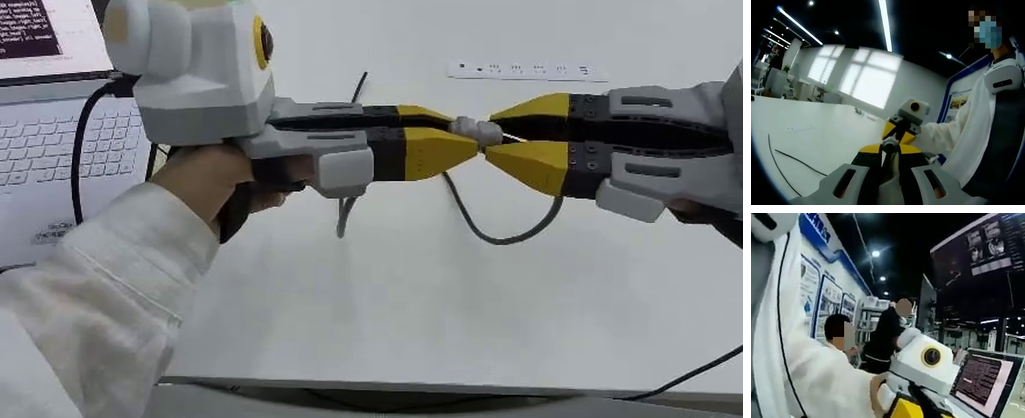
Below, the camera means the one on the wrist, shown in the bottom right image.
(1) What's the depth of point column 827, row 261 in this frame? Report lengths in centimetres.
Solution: Approximately 249.9 centimetres.
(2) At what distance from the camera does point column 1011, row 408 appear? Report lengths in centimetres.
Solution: Approximately 295.0 centimetres.
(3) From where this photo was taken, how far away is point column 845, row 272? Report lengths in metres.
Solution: Approximately 3.214 metres.
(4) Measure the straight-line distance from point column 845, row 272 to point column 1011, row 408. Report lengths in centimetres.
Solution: Approximately 414.0 centimetres.
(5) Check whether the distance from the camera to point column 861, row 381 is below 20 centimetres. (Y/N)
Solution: N.
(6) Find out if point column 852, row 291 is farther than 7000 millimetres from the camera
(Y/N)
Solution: N.
